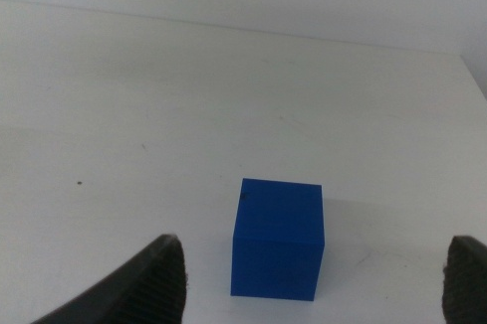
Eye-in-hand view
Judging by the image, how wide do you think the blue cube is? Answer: ~4.8 cm
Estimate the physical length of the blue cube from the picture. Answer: ~6.9 cm
